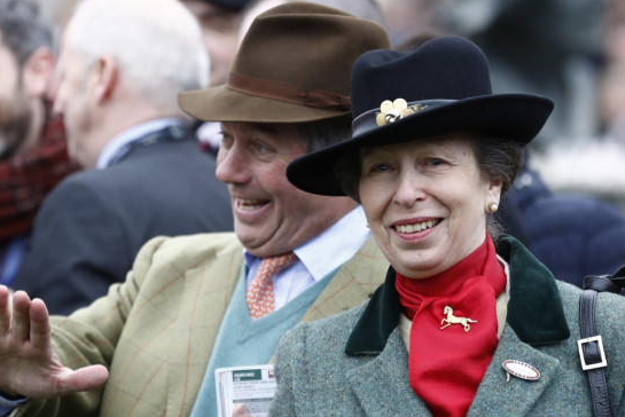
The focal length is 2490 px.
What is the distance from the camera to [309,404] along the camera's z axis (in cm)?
547

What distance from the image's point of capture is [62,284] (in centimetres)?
768

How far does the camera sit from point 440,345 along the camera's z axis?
5.34 m

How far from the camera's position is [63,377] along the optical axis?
6298mm

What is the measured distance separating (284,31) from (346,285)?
76 centimetres

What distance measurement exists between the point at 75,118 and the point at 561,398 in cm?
420

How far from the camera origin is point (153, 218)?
26.5 feet

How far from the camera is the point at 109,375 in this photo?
6853mm

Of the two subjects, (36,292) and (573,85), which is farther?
(573,85)

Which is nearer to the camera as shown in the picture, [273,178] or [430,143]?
[430,143]

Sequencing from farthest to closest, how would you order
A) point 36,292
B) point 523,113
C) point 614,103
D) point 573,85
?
1. point 614,103
2. point 573,85
3. point 36,292
4. point 523,113

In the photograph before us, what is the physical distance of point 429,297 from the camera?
5.52m

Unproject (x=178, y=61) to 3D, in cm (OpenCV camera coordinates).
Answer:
(-48, -53, 899)

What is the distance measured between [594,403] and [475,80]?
847 millimetres

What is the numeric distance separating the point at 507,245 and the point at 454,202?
361 millimetres

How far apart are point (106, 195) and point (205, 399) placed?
149cm

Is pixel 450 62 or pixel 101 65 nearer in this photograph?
pixel 450 62

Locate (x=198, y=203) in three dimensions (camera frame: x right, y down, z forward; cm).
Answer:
(-38, -2, 840)

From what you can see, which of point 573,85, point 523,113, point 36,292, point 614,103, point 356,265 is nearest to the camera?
point 523,113

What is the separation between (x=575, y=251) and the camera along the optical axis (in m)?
8.50

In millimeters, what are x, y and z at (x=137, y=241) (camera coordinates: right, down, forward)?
(-556, 104, 7899)

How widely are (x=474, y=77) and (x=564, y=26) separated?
10.1m

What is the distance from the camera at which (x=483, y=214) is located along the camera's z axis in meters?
5.63
